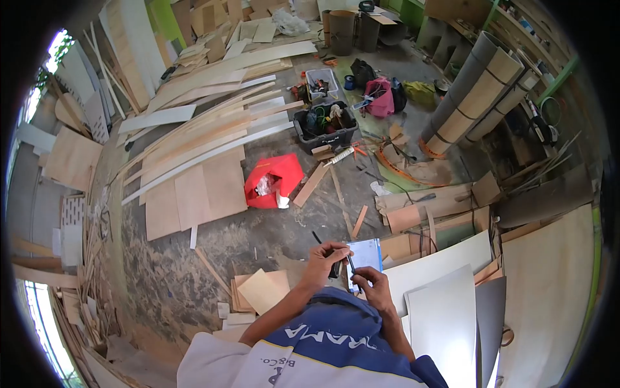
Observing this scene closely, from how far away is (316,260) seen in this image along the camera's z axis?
1.506 ft

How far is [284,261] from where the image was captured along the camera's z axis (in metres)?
1.395

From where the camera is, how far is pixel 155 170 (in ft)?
5.056

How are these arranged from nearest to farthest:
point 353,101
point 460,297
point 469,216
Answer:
1. point 460,297
2. point 469,216
3. point 353,101

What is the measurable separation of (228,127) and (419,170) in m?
1.703

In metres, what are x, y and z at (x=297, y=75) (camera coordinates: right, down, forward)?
(-0.154, -1.381, 1.800)

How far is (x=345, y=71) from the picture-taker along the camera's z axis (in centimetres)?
177.9

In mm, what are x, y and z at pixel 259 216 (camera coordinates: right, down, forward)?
(-396, 87, 1498)

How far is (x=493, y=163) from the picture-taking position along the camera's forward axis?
1.429 meters

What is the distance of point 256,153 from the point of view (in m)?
1.606

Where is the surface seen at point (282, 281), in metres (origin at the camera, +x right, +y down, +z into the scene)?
(-0.203, 0.538, 1.339)

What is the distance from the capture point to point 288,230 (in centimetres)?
145.0

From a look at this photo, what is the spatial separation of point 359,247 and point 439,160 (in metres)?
1.094

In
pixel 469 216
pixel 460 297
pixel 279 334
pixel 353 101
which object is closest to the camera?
pixel 279 334

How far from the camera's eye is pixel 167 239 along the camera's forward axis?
144.9 centimetres

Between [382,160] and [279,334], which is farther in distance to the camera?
[382,160]

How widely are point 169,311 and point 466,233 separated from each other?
2.669 m

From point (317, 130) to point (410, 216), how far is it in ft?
3.234

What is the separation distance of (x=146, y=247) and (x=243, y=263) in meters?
1.105

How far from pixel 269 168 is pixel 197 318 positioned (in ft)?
4.508

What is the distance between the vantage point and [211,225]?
1499 mm

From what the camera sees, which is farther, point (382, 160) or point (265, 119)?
point (265, 119)

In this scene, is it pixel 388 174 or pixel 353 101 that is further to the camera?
pixel 353 101
